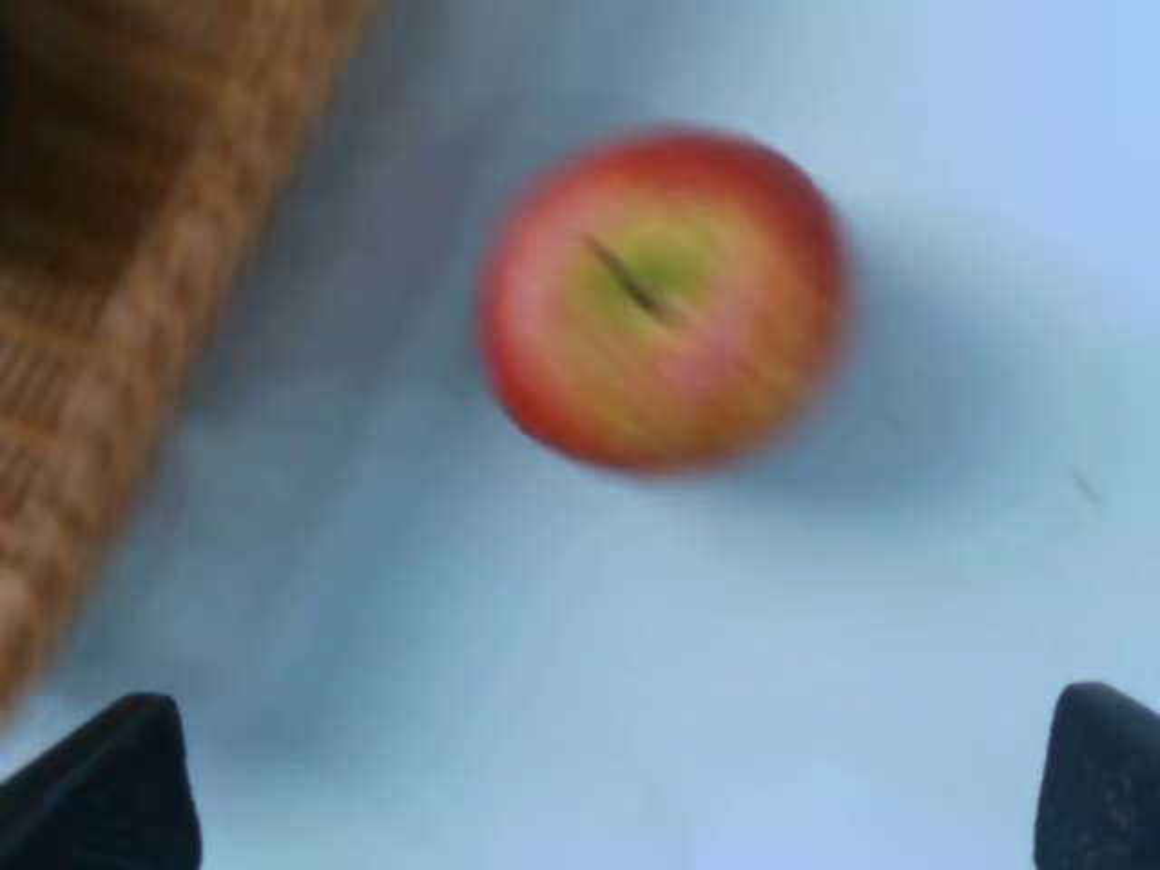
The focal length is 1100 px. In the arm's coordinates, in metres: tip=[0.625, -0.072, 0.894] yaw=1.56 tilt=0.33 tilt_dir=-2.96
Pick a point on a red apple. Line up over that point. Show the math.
Red apple: pixel (662, 299)
Spot straight below the gripper: (614, 502)
Error right in the picture ~ 0.009 m
Error up in the picture ~ 0.051 m
Picture right, in the arm's axes = (cos(yaw), sin(yaw)) = (cos(1.56), sin(1.56)) = (0.011, 1.000)
Picture up, in the arm's axes = (-sin(yaw), cos(yaw)) = (-1.000, 0.011)
Move = error right * picture right + error up * picture up = 0.009 * (0.011, 1.000) + 0.051 * (-1.000, 0.011) = (-0.051, 0.010) m
New position = tip + move = (0.625, -0.072) + (-0.051, 0.010) = (0.574, -0.062) m
Distance to move = sqrt((-0.051)**2 + 0.010**2) = 0.052 m
Lined up before moving (within 0.02 m)? 0.052 >= 0.02, so no
